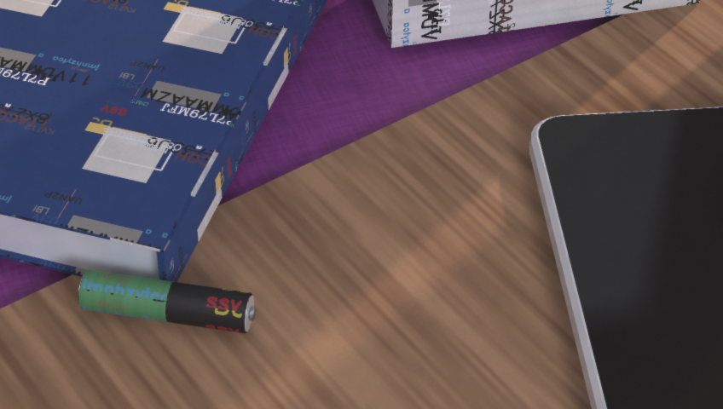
Tell me how far into the scene the battery seen at 166,301 sits, measured from the camera. I need it in cm. Return JSON. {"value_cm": 41.4}
Tell me which of pixel 641,72 and pixel 367,324 is more distant from the lens. Return JSON. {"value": "pixel 641,72"}
Say how far pixel 98,52 is from the battery seen at 166,301. I need it in cm. Return JSON. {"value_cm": 9.3}
Can you tell how far pixel 98,52 is from the camera (cm)? Return JSON. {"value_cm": 47.1}
